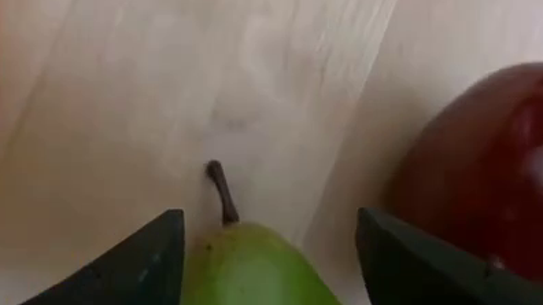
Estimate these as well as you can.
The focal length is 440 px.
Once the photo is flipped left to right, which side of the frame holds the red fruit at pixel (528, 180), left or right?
Left
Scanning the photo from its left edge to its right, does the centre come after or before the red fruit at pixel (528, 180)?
Before
